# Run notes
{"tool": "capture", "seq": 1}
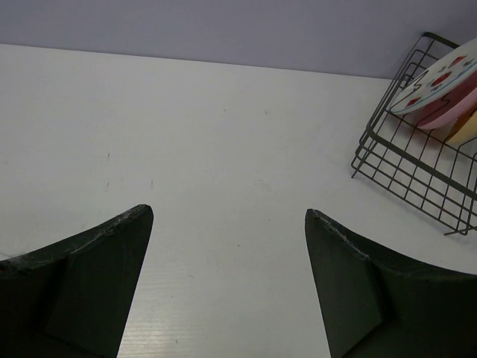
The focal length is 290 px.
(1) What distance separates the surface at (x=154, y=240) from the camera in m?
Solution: 0.40 m
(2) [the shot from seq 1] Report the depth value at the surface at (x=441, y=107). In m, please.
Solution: 0.54 m
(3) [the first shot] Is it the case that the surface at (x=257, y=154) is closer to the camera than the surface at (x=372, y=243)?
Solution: no
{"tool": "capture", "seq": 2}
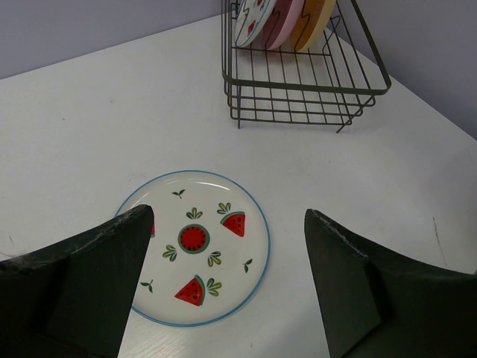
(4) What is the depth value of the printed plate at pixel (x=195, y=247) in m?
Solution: 0.38 m
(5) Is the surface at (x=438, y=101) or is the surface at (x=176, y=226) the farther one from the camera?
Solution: the surface at (x=438, y=101)
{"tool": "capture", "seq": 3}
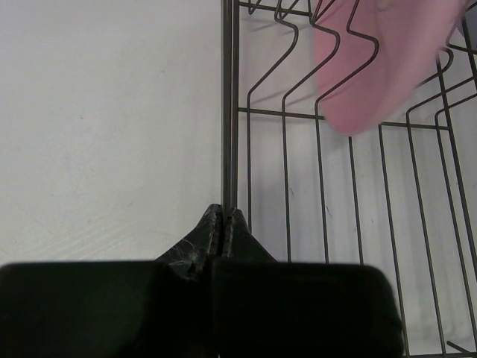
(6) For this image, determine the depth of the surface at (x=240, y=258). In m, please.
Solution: 0.08 m
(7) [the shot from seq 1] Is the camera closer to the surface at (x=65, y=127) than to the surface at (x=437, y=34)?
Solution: yes
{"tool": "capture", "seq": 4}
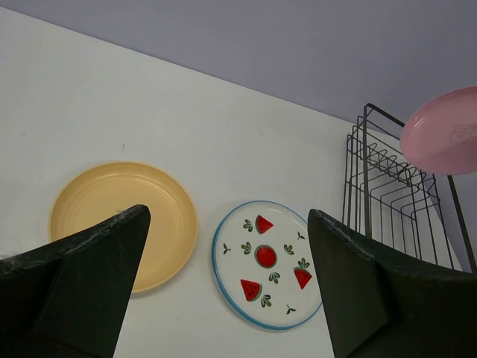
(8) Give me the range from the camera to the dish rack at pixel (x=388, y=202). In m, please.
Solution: 0.71 m
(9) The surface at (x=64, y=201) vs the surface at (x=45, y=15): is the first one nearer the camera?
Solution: yes
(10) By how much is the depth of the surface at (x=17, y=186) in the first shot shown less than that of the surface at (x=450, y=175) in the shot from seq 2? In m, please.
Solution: 0.08 m
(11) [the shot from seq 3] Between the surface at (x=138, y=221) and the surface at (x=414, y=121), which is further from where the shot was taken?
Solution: the surface at (x=414, y=121)
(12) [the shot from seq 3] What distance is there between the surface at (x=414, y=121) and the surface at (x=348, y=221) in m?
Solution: 0.13 m
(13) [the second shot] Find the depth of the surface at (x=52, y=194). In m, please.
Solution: 0.40 m
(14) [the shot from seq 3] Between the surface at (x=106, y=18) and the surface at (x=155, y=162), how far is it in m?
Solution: 0.14 m
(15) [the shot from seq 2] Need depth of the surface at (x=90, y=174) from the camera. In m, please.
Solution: 0.42 m
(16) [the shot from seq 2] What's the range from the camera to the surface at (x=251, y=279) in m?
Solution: 0.36 m
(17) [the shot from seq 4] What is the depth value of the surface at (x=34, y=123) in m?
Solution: 0.45 m
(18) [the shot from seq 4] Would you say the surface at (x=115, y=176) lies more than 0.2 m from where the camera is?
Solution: yes
